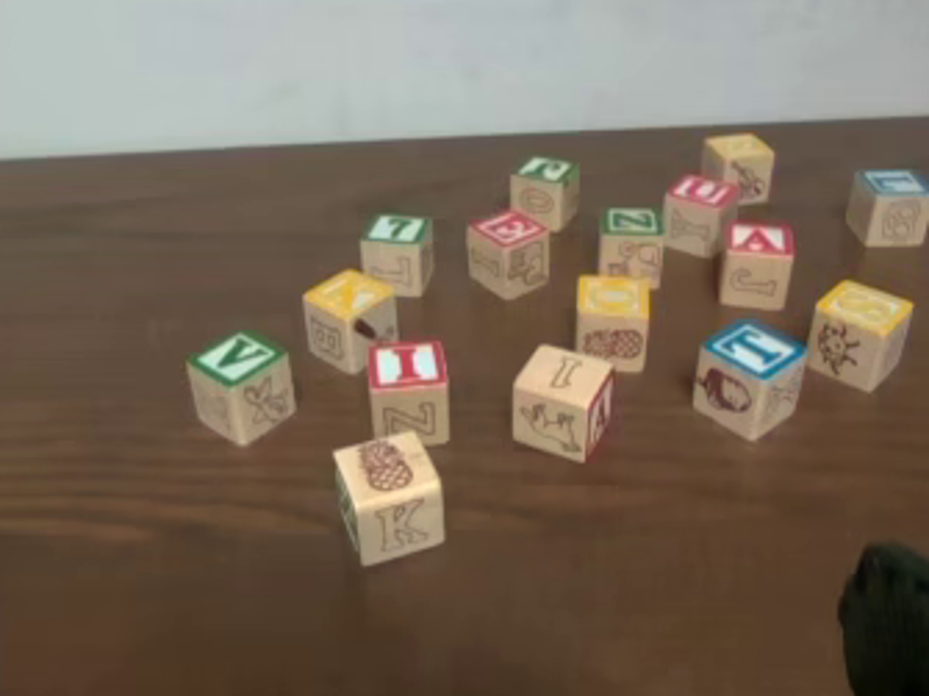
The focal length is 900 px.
In the frame, is the cube at x=750, y=359 right or left of the jaws? Right
Judging by the photo, is the block at x=558, y=386 more to the left or more to the right than the cube at x=750, y=359? Left
